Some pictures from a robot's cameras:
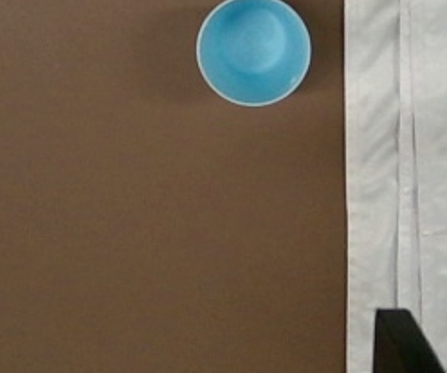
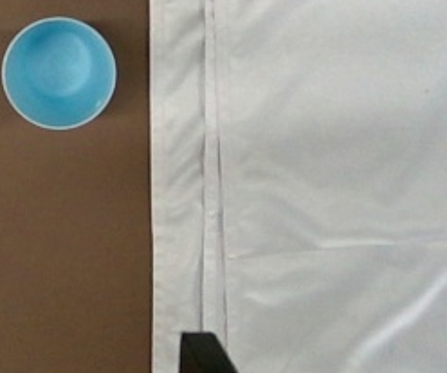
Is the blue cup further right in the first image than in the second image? yes
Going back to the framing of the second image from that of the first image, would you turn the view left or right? right
